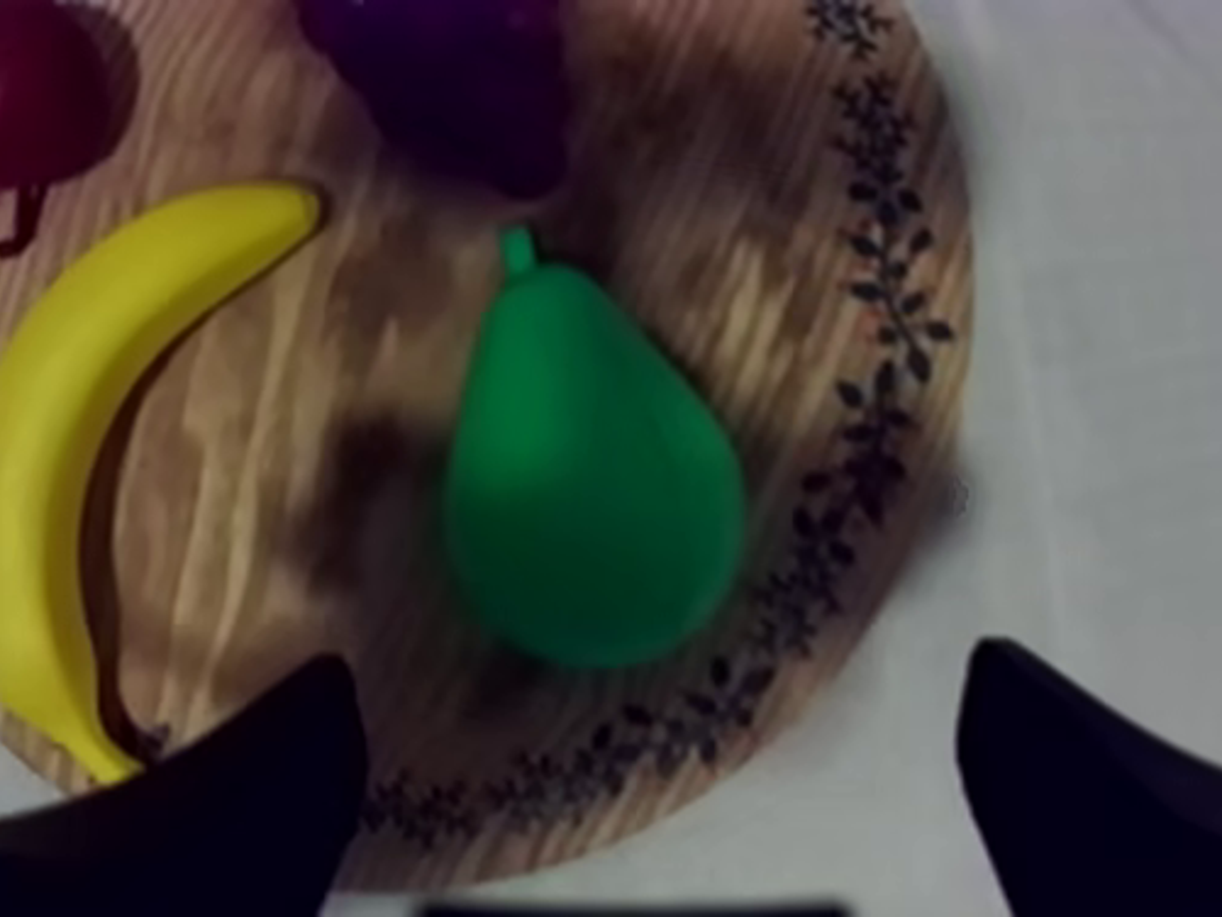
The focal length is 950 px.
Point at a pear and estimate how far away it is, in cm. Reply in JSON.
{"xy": [586, 471], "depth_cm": 17.1}
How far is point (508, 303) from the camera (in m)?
0.19
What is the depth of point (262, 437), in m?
0.21
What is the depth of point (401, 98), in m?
0.18
